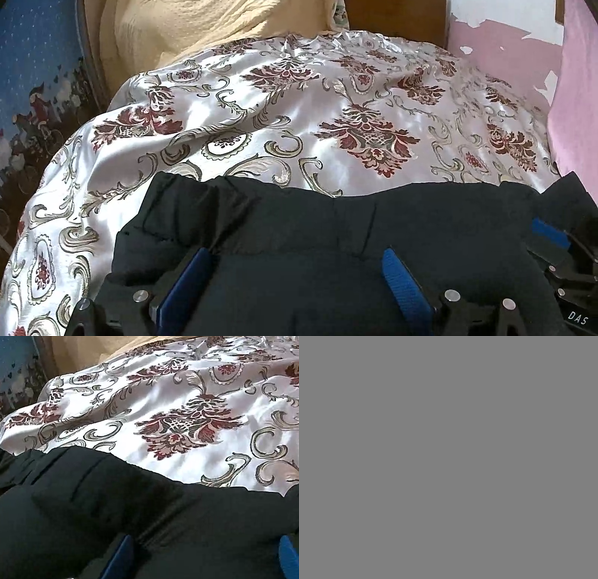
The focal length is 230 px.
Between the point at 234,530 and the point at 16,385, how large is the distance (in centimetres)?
117.3

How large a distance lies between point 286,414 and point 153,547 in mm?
284

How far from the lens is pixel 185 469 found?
0.25 metres

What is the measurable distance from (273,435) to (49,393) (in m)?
0.50

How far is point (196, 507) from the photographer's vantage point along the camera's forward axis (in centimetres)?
12.8

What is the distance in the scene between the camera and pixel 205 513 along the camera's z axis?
0.406ft

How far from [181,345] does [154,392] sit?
0.46 m

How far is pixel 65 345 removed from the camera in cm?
110.5

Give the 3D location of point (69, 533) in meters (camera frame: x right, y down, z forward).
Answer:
(-0.047, 0.041, 0.120)

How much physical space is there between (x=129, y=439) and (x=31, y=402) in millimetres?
973

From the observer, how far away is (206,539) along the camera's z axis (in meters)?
0.11

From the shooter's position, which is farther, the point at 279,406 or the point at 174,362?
the point at 174,362

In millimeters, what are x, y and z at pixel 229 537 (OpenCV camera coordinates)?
(40, 42, 110)

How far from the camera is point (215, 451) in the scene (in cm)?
26.2

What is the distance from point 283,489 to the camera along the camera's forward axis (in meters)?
0.19

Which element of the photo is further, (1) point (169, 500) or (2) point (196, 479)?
(2) point (196, 479)

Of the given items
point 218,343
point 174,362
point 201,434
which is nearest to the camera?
point 201,434

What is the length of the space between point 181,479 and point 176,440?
0.253 ft

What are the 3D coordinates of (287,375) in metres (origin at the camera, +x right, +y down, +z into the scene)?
(0.284, -0.184, 0.412)

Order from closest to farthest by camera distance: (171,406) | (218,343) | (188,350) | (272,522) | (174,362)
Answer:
(272,522) < (171,406) < (174,362) < (188,350) < (218,343)

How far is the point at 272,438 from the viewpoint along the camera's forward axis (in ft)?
0.84

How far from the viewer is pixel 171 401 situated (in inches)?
16.07

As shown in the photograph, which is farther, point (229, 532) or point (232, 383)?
point (232, 383)
